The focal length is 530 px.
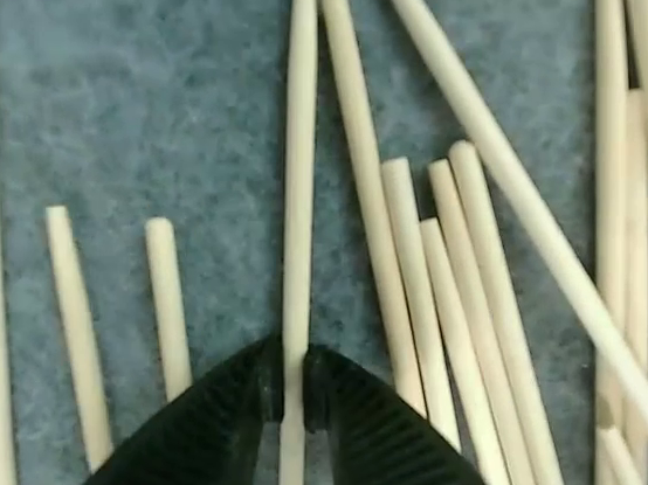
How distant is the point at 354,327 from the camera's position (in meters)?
0.116

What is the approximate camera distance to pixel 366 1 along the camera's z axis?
0.104 meters

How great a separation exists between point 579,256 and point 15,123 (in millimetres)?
121

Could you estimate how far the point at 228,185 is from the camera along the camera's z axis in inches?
4.36

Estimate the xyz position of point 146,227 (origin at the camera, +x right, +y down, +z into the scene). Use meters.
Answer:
(-0.037, -0.003, 0.112)

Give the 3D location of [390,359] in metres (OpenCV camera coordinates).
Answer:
(0.015, 0.026, 0.117)

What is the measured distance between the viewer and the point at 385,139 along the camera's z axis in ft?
0.356

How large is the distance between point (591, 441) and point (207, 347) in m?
0.091

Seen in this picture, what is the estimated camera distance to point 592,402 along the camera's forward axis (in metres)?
0.119

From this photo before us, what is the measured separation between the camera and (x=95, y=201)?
112mm

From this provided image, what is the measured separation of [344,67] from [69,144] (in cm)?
5.8

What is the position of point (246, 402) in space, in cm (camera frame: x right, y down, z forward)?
(-1.5, 3.0, 9.8)

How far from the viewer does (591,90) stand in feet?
0.350

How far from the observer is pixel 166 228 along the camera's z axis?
111 millimetres

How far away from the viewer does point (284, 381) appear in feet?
0.378

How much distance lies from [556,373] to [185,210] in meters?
0.089

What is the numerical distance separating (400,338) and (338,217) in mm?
29
